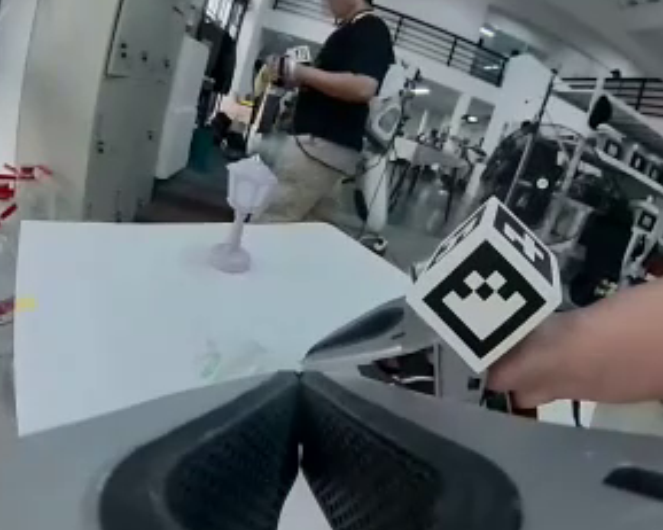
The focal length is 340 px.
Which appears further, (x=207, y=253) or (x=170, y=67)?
(x=170, y=67)

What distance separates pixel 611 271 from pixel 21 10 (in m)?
4.03

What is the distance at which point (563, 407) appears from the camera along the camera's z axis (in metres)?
0.49

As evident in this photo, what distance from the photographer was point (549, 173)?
2.60 meters

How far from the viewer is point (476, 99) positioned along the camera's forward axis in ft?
12.59

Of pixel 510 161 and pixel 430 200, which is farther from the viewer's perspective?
pixel 430 200

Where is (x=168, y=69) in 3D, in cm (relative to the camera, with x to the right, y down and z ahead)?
(-99.2, -117.5, 175.4)

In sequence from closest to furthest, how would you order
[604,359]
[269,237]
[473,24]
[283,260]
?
[604,359] → [283,260] → [269,237] → [473,24]

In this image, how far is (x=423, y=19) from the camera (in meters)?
3.47

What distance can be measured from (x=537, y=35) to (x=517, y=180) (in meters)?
2.59

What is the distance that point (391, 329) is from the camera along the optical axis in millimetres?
266

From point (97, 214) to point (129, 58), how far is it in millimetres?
795

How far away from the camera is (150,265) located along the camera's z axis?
0.49 metres

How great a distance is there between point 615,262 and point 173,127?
3.49 m

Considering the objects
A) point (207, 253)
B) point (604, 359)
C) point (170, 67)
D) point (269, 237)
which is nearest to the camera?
point (604, 359)

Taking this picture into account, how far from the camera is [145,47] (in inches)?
53.87

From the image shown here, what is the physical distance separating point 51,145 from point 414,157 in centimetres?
326.9

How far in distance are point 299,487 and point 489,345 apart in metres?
0.20

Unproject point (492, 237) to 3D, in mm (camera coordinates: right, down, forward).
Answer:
(89, -13, 186)

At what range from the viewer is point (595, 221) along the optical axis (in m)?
2.36

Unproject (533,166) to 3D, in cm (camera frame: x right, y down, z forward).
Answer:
(173.0, -78.1, 267.6)

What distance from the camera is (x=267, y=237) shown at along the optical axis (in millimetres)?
733

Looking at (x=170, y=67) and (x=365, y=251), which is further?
(x=170, y=67)
